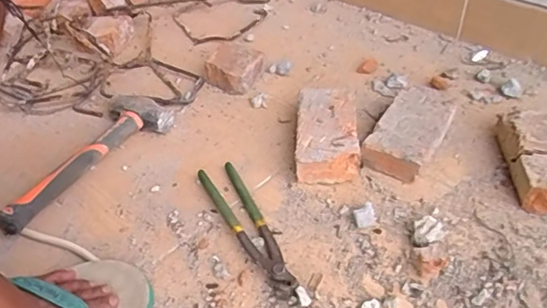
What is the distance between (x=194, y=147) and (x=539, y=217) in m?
0.457

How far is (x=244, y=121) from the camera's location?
0.786 m

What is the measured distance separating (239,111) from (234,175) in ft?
0.505

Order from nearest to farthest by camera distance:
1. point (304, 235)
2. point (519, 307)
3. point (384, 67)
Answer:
point (519, 307), point (304, 235), point (384, 67)

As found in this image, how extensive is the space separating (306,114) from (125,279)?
1.089 feet

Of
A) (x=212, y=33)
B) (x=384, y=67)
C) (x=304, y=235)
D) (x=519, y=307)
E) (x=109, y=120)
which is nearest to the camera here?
(x=519, y=307)

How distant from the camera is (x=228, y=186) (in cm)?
67.6

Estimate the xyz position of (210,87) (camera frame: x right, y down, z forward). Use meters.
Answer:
(-0.106, -0.112, 0.850)

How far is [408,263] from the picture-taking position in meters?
0.578

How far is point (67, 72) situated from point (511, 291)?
2.457 ft

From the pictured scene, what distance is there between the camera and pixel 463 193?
0.662 m

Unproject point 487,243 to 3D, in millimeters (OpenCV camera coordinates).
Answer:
(244, 102, 601)

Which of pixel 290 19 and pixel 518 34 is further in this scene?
pixel 290 19

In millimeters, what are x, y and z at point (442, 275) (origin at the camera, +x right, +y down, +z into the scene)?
(182, 131, 567)

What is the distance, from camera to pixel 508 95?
810 millimetres

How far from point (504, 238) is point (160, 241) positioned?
15.83 inches

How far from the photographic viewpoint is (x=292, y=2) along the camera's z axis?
1.066 metres

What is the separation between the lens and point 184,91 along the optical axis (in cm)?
83.9

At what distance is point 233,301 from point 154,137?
0.307 m

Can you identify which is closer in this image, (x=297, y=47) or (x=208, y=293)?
(x=208, y=293)

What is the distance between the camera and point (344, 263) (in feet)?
1.923

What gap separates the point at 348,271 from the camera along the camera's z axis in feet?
1.897

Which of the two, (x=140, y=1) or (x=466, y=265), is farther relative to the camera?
(x=140, y=1)
